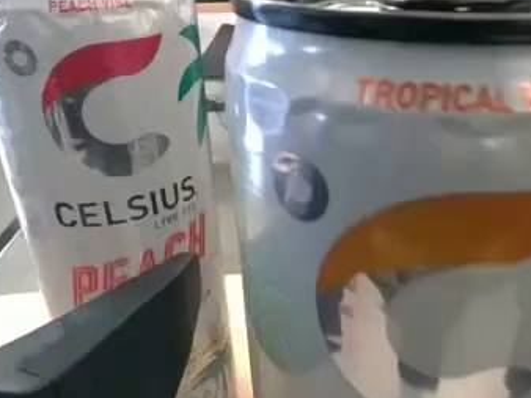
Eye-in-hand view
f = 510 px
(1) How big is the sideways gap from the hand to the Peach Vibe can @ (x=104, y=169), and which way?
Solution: Left 2.4 inches
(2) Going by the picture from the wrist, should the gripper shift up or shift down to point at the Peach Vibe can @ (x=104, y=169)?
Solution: Up
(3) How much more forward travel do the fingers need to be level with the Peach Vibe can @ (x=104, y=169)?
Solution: About 0.8 inches
